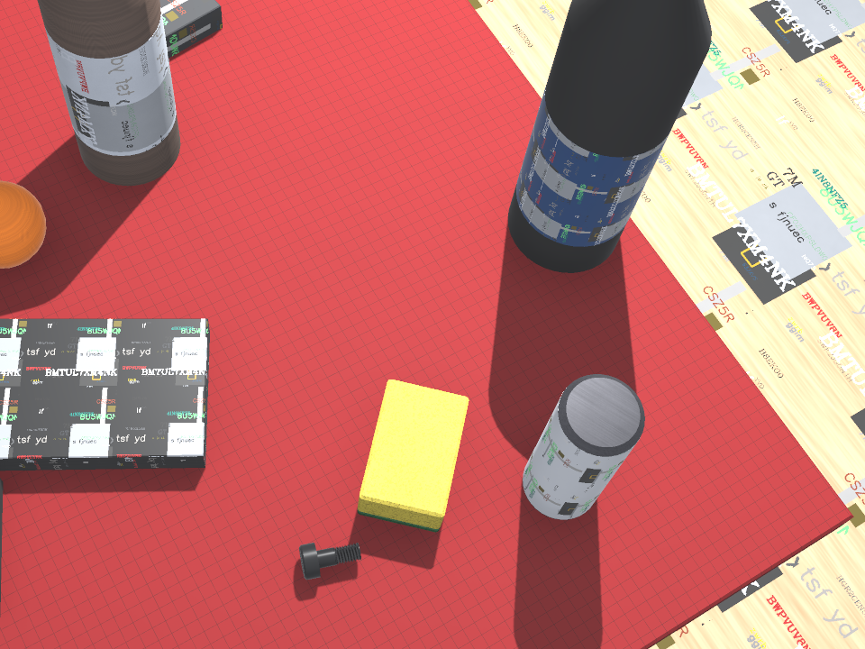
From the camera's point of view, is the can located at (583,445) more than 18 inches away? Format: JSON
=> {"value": true}
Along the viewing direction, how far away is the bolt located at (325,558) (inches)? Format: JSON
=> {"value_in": 30.5}
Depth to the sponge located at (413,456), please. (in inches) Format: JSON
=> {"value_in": 31.2}
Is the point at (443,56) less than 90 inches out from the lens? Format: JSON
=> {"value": true}
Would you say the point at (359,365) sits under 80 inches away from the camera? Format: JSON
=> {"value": true}
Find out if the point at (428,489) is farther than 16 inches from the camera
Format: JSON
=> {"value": true}
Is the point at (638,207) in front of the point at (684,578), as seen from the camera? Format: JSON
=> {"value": false}
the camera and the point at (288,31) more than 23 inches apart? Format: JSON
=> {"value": true}
